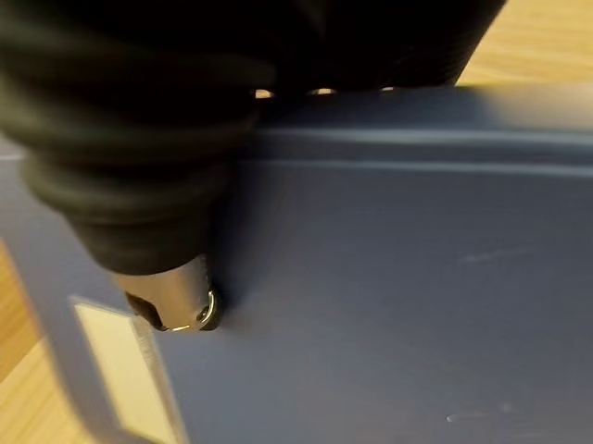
Need depth of pixel (107, 207) from the camera. (Unit: inches) Number only.
Answer: 2.7
Need depth of pixel (94, 417) from the camera. (Unit: inches) Number only.
Answer: 6.9
Need depth of pixel (530, 266) from the camera. (Unit: inches) Number only.
Answer: 2.8
Need depth of pixel (572, 302) from the camera. (Unit: inches) Number only.
Answer: 2.7
Need depth of pixel (231, 162) from the camera. (Unit: inches) Number only.
Answer: 3.2
Need depth of pixel (349, 205) from the camera. (Unit: inches) Number only.
Answer: 3.1
does pixel (570, 90) sit further than 5.6 inches away from the lens
Return a boolean.
Answer: False
